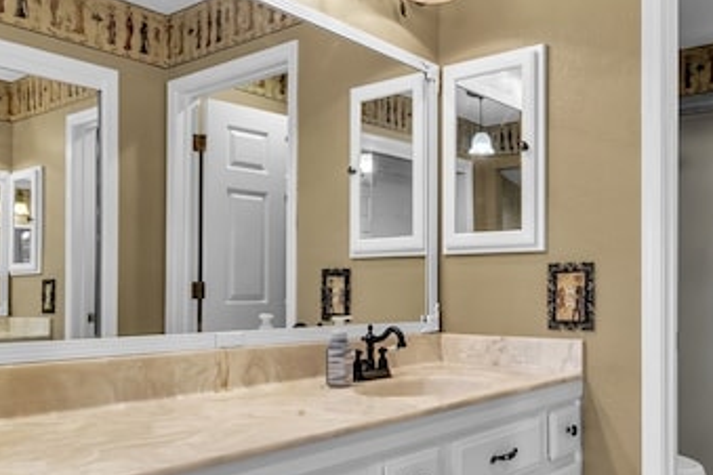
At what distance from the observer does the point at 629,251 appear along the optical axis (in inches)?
75.9

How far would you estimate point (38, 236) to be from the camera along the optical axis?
5.14 ft

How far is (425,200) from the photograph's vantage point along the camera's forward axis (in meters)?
2.42

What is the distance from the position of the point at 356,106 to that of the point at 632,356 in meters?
1.19

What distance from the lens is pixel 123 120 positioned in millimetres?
1704

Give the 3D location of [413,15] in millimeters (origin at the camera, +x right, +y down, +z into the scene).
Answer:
(213, -772, 2419)

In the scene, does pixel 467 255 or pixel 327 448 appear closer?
pixel 327 448

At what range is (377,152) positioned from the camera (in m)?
2.33

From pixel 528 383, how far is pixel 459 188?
0.84 meters

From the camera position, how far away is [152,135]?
1.75 m

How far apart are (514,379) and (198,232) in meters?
0.96

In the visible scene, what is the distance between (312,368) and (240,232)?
45 centimetres

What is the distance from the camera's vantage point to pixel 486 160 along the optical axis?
230 centimetres

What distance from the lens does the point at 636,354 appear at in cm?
190

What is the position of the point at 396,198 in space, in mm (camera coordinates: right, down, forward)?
(149, -132, 2354)

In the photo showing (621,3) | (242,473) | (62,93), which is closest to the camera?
(242,473)

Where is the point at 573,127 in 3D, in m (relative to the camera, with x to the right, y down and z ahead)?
(0.70, -0.35, 2.10)

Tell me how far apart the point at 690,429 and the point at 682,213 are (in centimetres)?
112

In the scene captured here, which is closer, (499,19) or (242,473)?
(242,473)

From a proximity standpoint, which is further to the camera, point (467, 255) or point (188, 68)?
point (467, 255)

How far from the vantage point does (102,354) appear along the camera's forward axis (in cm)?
160

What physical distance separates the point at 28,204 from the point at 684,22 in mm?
2852

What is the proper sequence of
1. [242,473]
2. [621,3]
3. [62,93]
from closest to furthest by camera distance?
[242,473] → [62,93] → [621,3]
